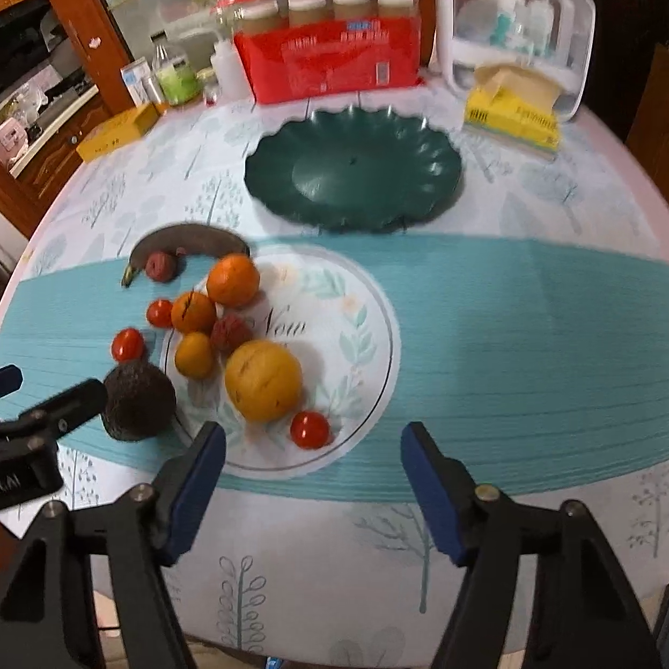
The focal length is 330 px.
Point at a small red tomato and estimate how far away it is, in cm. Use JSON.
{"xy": [310, 427], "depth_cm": 20.7}
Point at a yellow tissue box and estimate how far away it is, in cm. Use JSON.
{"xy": [131, 125], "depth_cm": 46.9}
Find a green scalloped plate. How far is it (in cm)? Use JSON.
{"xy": [352, 168], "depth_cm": 32.6}
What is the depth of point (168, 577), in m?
0.190
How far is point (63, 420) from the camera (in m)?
0.107
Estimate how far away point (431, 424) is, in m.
0.213
